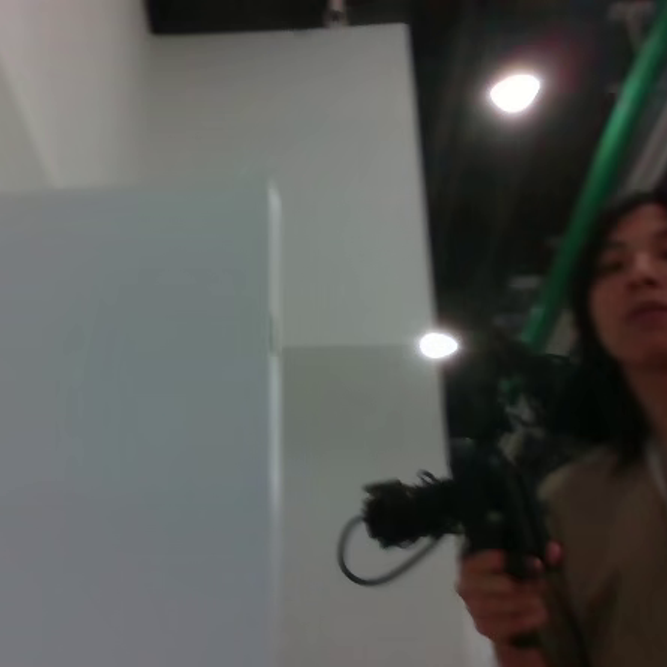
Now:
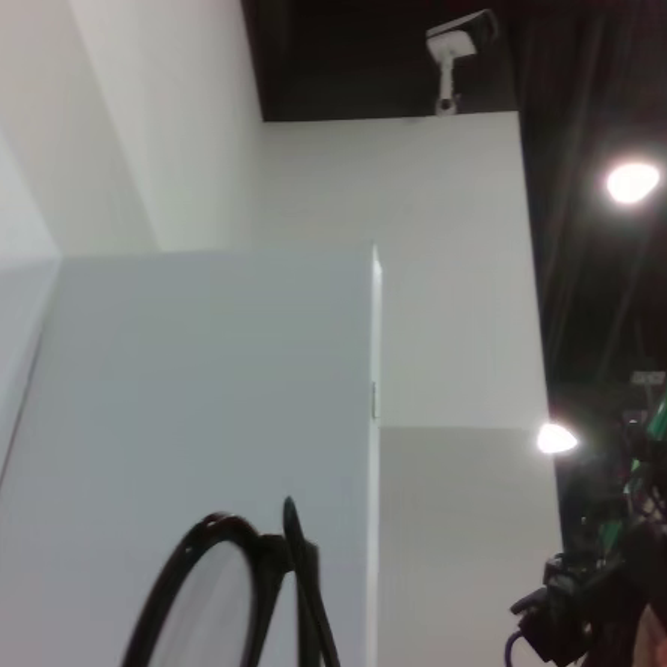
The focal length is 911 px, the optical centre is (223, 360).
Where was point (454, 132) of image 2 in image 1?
[345, 46]
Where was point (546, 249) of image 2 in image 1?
[433, 160]
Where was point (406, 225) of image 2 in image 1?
[299, 143]
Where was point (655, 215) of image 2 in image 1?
[537, 124]
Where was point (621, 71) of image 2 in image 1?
out of view
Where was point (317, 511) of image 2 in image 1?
[221, 451]
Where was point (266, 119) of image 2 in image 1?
[154, 31]
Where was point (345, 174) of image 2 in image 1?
[237, 89]
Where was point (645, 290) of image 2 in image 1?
[526, 198]
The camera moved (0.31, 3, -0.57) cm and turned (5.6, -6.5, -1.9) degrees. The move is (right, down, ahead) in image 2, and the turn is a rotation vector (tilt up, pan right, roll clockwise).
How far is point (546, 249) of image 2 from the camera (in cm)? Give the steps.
Match in image 1: (433, 160)
Lens distortion: small
Without the rotation = (433, 160) rotated by (-5.6, 6.5, 1.9) degrees = (546, 255)
Shift in y = 255 - 249 = 6 px, too small to triangulate
Depth by eye: about 388.0 cm
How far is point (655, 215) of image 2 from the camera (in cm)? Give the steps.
Match in image 1: (537, 124)
Lens distortion: small
Without the rotation = (537, 124) rotated by (-5.6, 6.5, 1.9) degrees = (657, 221)
Shift in y = 221 - 215 = 6 px, too small to triangulate
Depth by eye: about 361.5 cm
